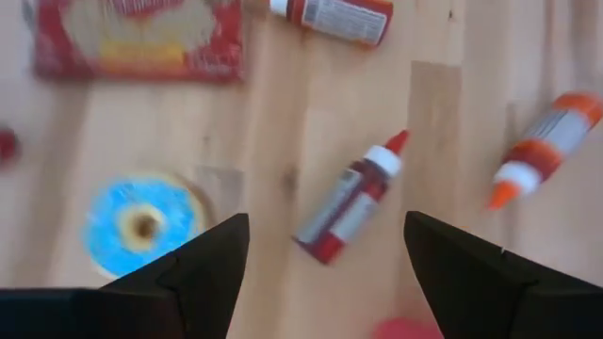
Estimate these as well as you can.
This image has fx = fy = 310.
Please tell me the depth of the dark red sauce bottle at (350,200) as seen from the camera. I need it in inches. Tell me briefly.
Roughly 8.6 inches from the viewpoint.
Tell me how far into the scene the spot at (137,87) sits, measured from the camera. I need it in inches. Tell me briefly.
It's about 9.8 inches away.
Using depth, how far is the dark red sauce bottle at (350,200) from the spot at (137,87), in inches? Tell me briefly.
It's about 7.7 inches.
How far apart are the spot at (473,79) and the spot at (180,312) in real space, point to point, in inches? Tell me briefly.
About 11.7 inches apart.
